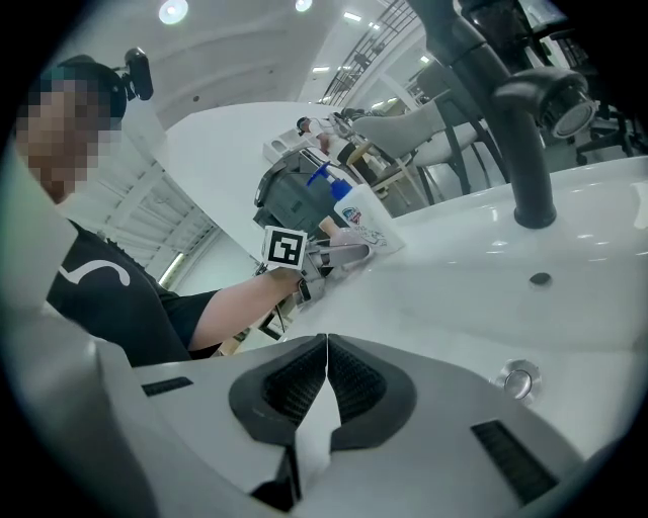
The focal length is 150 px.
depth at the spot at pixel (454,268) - 13 centimetres.
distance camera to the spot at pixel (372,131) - 55 centimetres.
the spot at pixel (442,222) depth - 18 centimetres.
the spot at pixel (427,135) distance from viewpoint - 43 centimetres.
